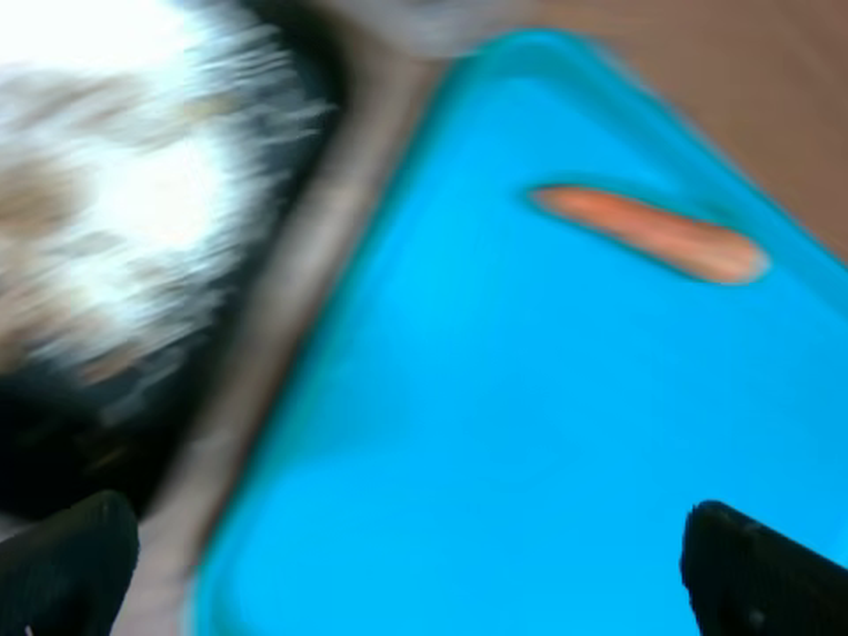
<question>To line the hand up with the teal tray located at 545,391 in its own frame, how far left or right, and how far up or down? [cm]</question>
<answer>Right 6.4 cm, down 7.8 cm</answer>
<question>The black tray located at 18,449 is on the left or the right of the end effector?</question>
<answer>Left</answer>
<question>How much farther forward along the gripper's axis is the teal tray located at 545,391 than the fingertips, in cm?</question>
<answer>Approx. 15.9 cm</answer>
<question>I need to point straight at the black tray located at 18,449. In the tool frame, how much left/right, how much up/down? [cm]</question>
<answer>Left 13.6 cm, down 5.5 cm</answer>
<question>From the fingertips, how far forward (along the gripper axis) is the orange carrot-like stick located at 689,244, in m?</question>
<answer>Approx. 0.178 m</answer>
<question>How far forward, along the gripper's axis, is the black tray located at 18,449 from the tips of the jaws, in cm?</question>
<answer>Approx. 8.7 cm</answer>
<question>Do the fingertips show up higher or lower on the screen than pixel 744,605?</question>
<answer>Higher</answer>
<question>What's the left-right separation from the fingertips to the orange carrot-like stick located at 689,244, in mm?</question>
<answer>Right 127 mm</answer>
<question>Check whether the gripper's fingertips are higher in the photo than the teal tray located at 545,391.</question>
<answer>No</answer>
